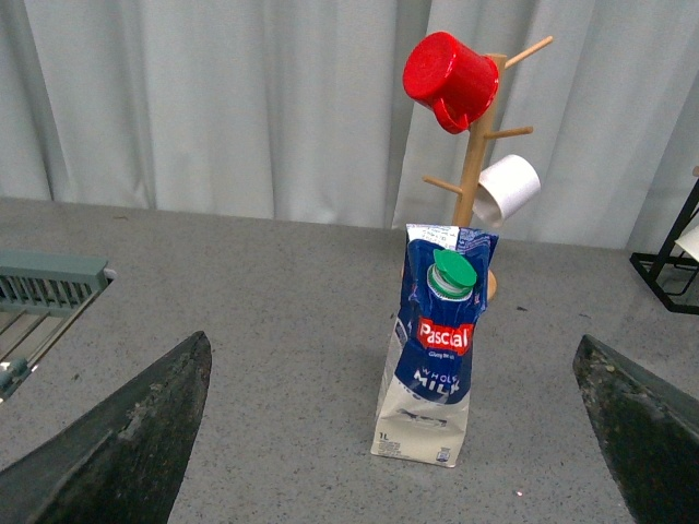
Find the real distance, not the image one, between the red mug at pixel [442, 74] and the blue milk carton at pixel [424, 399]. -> about 28.5 cm
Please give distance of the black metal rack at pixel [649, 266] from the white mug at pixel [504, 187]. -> about 32.9 cm
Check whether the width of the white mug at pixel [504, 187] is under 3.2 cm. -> no
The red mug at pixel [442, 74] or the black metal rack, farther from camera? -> the black metal rack
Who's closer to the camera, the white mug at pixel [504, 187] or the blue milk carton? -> the blue milk carton
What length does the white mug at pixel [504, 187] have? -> about 8.6 cm
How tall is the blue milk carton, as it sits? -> about 20.0 cm
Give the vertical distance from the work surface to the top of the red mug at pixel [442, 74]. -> about 30.1 cm
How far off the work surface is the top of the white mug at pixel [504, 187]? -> about 16.8 cm
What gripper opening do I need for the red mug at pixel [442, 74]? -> about 9.0 cm
